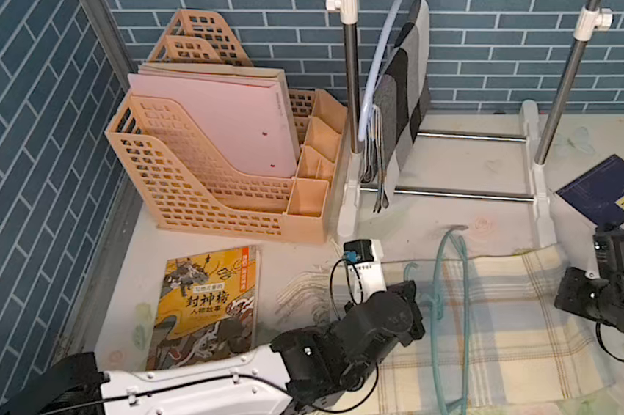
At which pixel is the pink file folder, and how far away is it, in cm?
(248, 126), 92.3 cm
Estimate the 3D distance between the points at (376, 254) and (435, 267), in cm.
21.0
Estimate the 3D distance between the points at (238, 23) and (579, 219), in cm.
77.8
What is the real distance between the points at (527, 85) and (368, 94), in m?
0.589
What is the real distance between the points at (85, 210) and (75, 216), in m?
0.032
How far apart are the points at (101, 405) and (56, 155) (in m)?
0.632
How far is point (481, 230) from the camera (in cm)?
104.9
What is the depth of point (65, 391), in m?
0.436
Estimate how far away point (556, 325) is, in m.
0.902
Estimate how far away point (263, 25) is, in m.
1.089
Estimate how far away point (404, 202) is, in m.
1.081
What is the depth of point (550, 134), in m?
1.012
